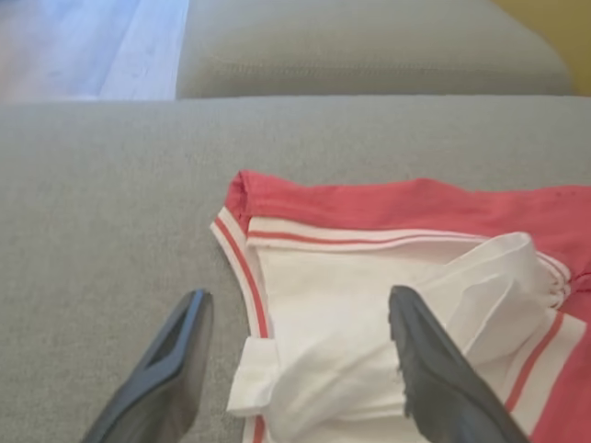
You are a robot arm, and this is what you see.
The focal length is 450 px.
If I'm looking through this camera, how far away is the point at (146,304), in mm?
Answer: Looks like 209 millimeters.
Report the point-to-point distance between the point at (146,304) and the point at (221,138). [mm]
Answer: Close to 162 millimeters.
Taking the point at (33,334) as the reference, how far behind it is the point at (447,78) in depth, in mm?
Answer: About 409 millimeters further away.
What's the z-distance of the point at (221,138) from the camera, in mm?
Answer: That's 336 millimeters.
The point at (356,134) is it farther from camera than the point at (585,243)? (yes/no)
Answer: yes
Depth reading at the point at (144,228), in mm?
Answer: The depth is 251 millimeters.
